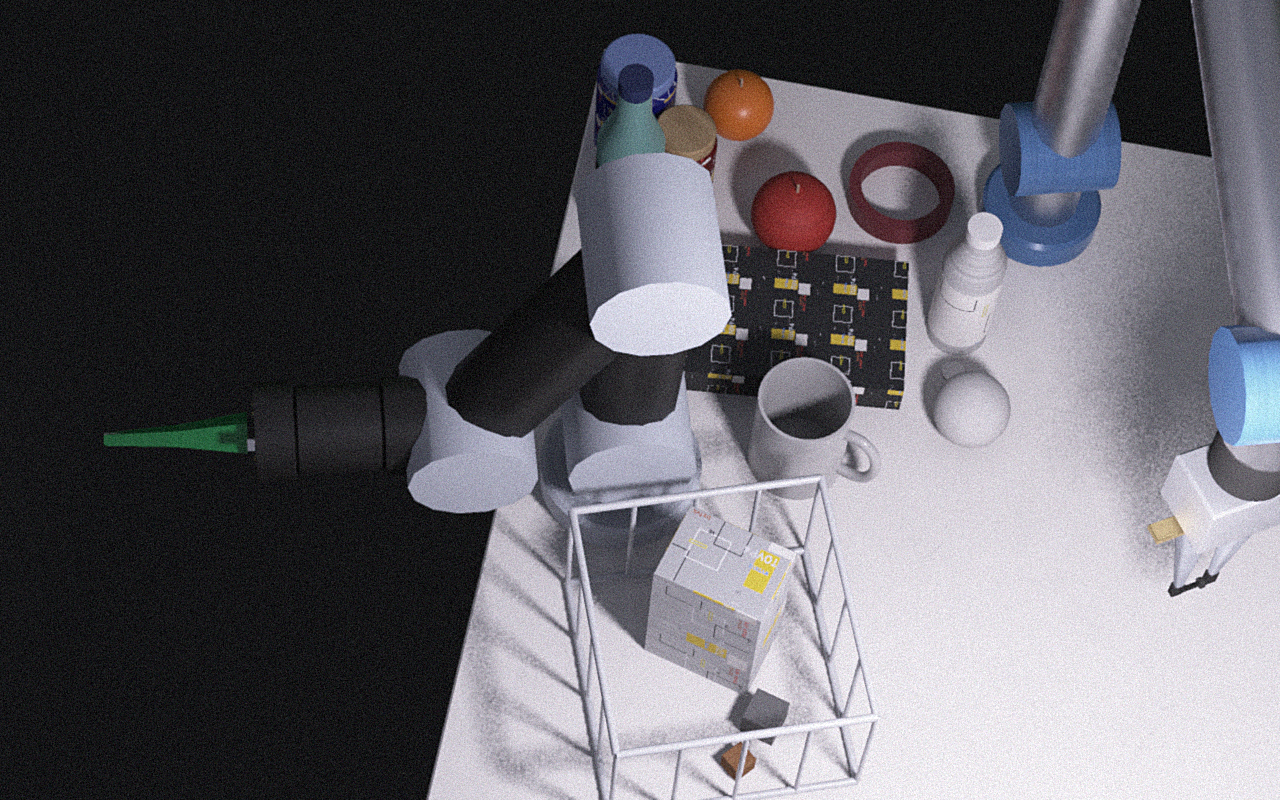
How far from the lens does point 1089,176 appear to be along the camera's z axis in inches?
97.52

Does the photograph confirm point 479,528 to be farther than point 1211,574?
Yes

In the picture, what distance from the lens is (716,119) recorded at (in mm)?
2595

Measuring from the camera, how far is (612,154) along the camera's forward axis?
2.442 m

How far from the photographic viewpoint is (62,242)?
11.279ft

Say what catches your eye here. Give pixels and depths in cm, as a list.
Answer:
- block (733, 761): 230.5 cm
- mug (806, 428): 248.0 cm

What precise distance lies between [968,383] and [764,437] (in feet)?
0.630

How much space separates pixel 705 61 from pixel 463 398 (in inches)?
56.65

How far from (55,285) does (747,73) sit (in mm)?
1154

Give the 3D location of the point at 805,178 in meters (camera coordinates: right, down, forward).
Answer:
(0.149, -0.200, 2.534)

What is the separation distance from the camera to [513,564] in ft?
7.893

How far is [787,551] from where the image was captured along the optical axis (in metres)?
2.256

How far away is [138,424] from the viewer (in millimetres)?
3319

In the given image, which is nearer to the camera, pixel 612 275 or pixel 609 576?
pixel 612 275

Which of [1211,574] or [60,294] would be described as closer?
[1211,574]

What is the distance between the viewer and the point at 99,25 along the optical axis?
11.812 ft

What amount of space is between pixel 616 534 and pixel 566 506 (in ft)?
0.162

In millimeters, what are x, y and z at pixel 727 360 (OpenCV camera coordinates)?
(77, -35, 2475)
